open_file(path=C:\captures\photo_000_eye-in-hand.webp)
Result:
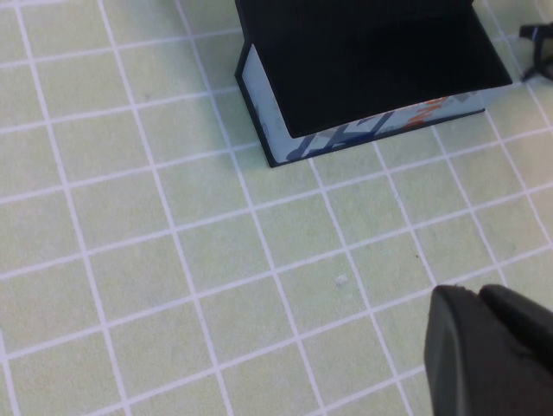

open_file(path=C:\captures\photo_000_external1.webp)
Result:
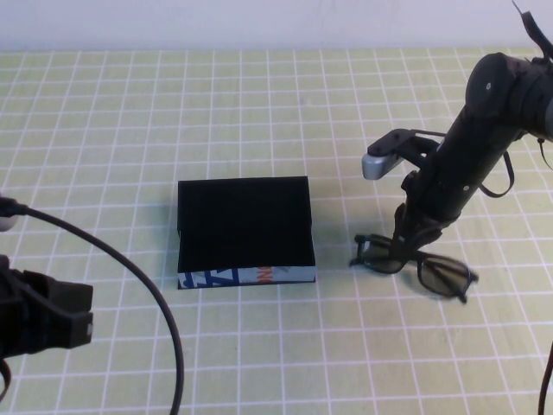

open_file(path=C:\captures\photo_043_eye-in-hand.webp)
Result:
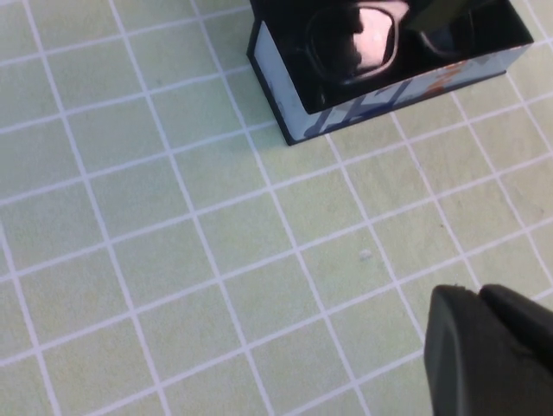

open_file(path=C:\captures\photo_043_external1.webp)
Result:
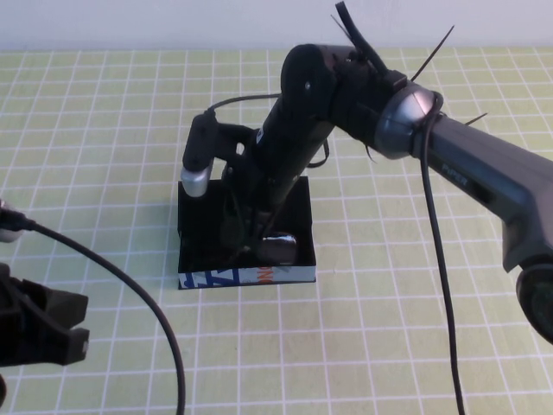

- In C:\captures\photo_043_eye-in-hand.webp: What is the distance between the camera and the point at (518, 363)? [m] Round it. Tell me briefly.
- Close to 0.08 meters.
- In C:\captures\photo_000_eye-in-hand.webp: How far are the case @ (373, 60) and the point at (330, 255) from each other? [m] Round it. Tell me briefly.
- My estimate is 0.12 meters.
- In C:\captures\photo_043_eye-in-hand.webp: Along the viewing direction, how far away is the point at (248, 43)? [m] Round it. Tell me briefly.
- The depth is 0.34 meters.
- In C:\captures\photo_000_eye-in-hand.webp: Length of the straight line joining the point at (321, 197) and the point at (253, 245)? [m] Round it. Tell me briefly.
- Somewhere around 0.06 meters.
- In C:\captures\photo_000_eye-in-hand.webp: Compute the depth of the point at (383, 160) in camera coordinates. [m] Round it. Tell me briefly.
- Its depth is about 0.35 meters.
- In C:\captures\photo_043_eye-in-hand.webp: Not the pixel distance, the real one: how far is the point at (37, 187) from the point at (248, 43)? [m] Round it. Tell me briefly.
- Around 0.16 meters.
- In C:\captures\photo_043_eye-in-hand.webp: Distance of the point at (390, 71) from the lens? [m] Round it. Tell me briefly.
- About 0.30 meters.
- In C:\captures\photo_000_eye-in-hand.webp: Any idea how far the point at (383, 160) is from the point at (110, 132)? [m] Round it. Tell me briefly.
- I'd say 0.18 meters.
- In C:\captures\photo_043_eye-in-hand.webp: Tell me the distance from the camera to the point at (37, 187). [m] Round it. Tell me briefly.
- The point at (37, 187) sits about 0.29 meters away.
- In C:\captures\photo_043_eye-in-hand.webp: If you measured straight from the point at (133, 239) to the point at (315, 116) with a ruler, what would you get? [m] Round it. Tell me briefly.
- It's about 0.12 meters.
